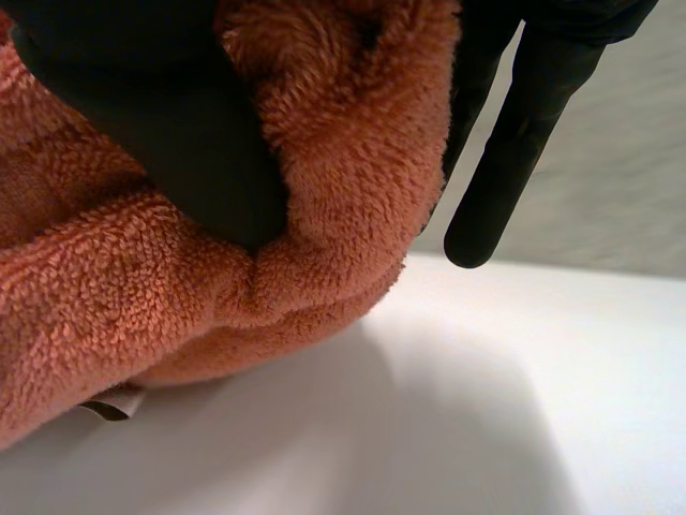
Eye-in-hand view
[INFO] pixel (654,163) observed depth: 46 centimetres
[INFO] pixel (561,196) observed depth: 48 centimetres
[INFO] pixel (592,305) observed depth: 37 centimetres
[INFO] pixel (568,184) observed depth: 48 centimetres
